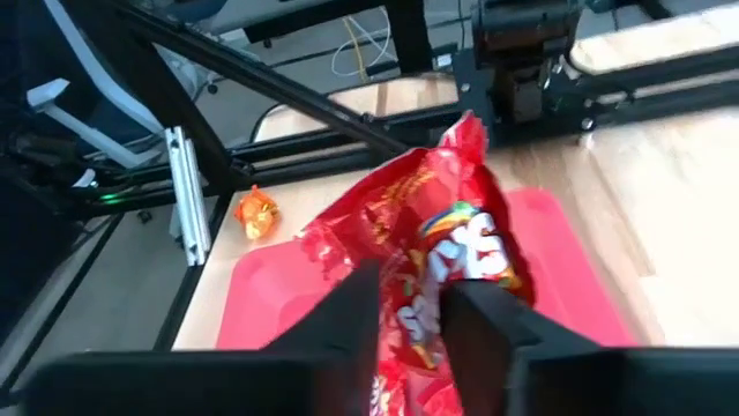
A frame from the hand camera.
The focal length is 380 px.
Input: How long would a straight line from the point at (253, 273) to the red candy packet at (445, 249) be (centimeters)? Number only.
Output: 25.2
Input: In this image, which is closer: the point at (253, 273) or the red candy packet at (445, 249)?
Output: red candy packet at (445, 249)
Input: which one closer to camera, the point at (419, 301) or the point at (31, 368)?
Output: point at (419, 301)
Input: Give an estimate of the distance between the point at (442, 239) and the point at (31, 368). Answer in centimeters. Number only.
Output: 202.1
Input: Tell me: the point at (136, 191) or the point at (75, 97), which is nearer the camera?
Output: point at (136, 191)
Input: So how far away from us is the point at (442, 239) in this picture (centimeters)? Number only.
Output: 9.7
